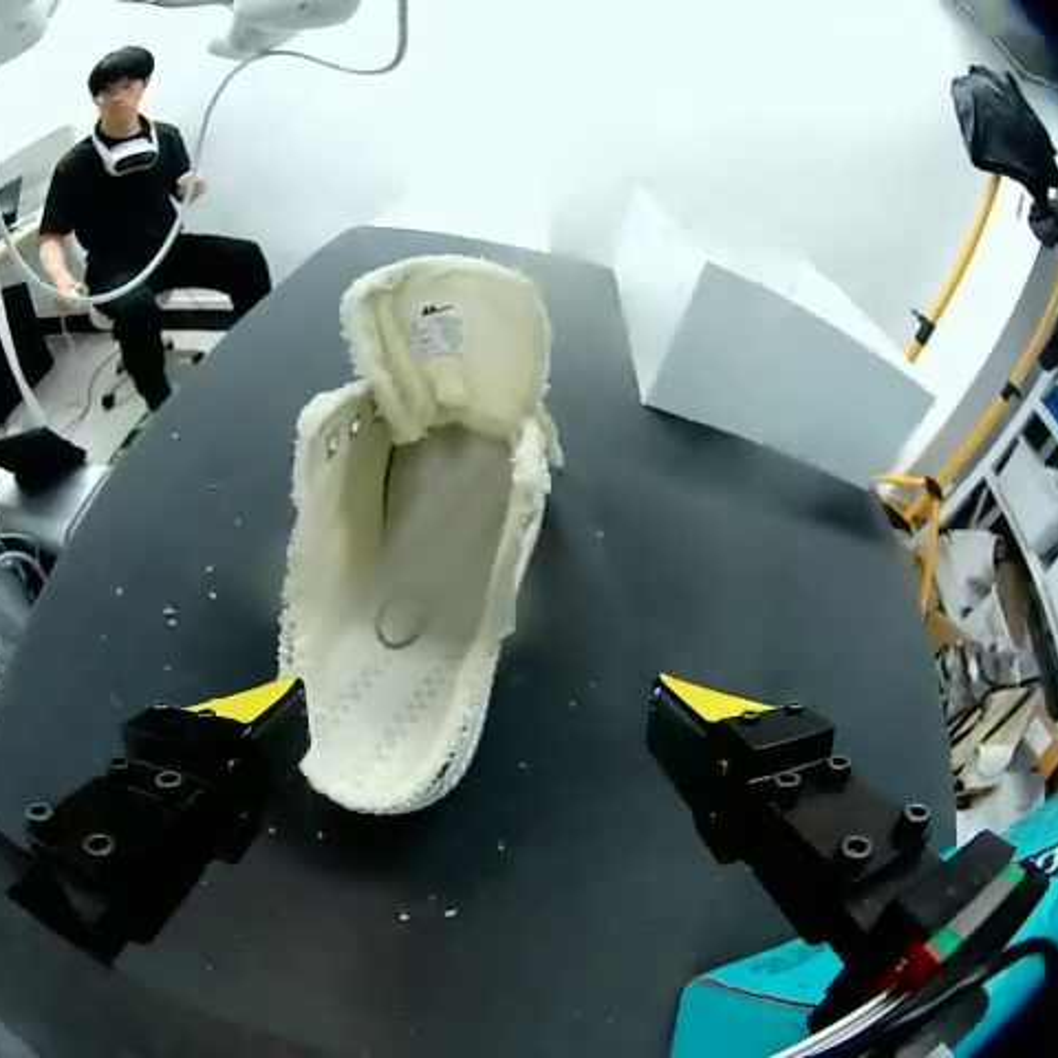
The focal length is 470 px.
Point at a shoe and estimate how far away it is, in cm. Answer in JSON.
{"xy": [384, 651], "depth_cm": 19.9}
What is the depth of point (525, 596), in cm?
24.2
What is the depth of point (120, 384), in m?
1.308
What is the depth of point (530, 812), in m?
0.174
